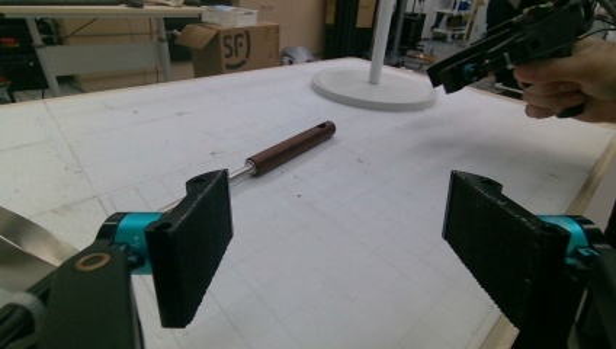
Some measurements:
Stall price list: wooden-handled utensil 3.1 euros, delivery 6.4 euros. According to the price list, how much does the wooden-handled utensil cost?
The wooden-handled utensil costs 3.1 euros.
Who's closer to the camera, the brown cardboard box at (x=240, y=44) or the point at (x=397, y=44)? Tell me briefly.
Should be the brown cardboard box at (x=240, y=44).
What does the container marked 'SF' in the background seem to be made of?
Brown cardboard
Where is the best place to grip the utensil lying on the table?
Around its dark brown handle
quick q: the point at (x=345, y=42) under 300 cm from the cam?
yes
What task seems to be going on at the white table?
Picking up a utensil with hand-held grippers
